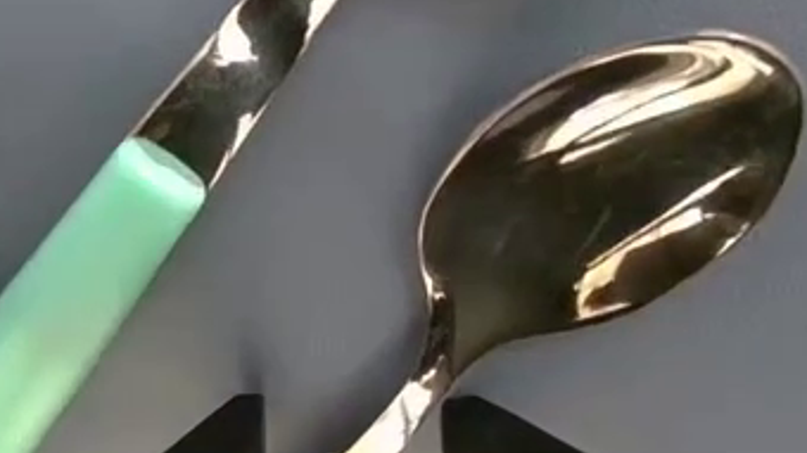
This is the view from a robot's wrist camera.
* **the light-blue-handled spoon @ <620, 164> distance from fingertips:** 4.9 cm
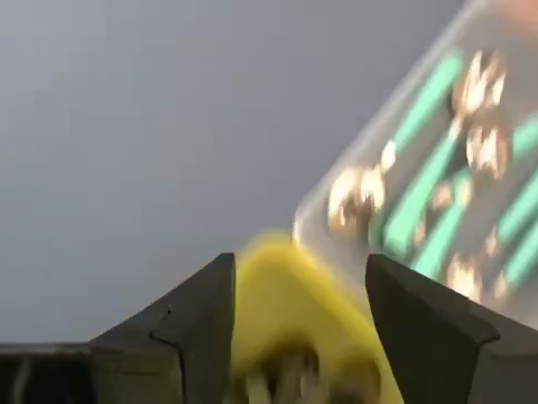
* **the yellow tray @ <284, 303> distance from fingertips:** 17.7 cm
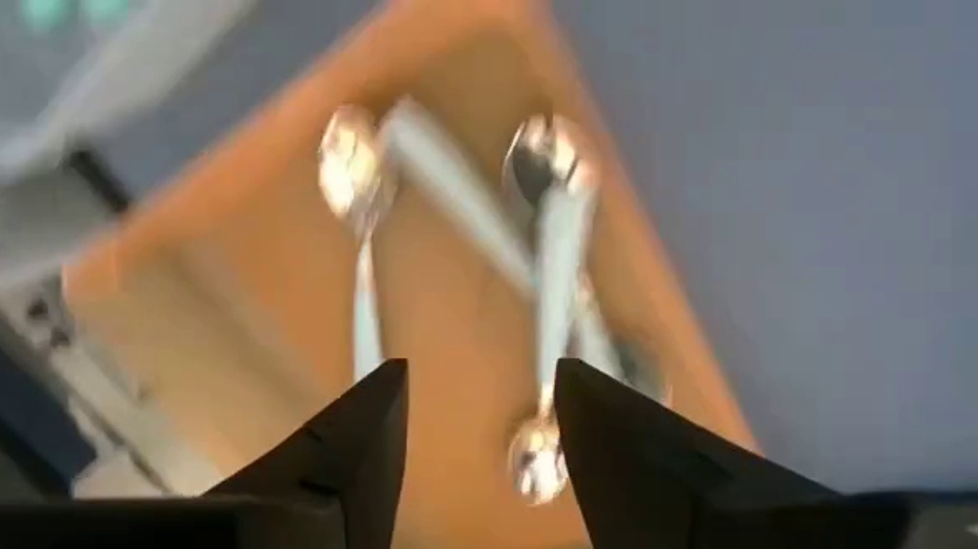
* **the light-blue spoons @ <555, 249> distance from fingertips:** 9.2 cm
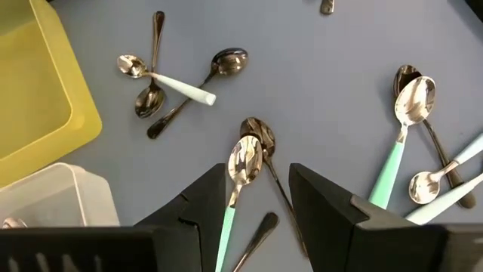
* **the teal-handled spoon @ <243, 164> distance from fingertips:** 18.1 cm
